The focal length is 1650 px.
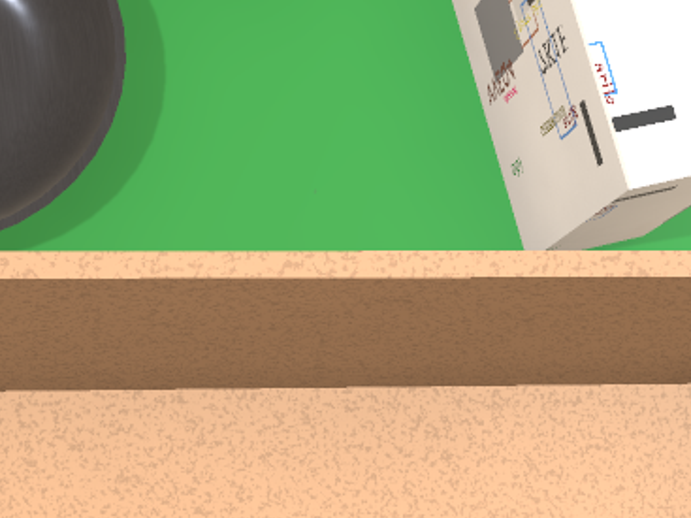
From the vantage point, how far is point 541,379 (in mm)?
487

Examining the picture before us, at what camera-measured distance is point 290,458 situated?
1.583 feet

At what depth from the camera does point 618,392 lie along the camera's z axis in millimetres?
504

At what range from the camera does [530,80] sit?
473 millimetres

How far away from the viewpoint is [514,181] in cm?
50.5

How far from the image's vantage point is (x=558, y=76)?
0.452 meters

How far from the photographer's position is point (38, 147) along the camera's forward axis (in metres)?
0.482

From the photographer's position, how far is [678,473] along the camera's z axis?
50.2 cm

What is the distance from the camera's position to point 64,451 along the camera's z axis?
47.1 centimetres
